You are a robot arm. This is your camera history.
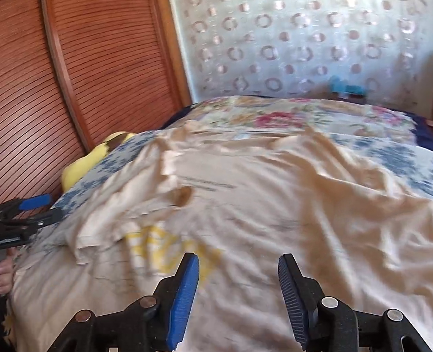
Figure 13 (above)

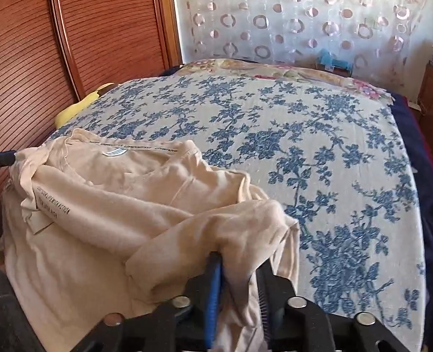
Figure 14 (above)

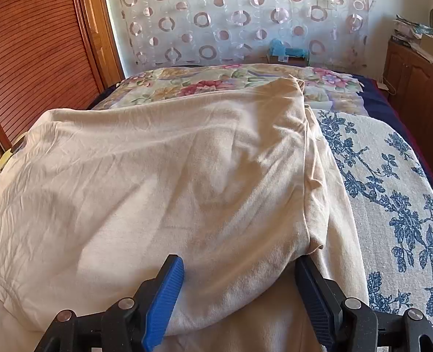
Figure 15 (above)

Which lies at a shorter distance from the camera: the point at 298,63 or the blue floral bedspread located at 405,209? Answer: blue floral bedspread located at 405,209
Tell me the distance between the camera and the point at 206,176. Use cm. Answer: 17
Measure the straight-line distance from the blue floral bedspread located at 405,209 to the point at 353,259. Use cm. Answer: 8
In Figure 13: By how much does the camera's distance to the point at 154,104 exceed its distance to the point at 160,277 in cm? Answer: 112
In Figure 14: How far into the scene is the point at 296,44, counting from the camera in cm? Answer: 176
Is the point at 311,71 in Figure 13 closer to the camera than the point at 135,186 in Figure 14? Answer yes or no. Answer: no
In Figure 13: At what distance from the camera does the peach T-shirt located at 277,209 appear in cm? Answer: 20
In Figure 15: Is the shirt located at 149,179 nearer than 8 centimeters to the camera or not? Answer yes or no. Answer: no
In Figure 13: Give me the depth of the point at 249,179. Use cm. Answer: 25
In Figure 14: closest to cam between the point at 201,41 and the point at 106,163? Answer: point at 106,163
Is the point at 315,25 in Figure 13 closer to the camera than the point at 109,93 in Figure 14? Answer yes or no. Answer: no
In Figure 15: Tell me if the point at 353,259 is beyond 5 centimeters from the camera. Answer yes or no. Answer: yes
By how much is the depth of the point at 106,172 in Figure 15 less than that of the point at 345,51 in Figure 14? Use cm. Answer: 136
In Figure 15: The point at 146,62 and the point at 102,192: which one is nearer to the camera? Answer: point at 102,192
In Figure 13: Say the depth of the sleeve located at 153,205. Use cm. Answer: 25
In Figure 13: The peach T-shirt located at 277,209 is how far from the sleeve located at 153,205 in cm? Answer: 14
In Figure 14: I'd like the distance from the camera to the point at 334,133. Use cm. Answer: 29
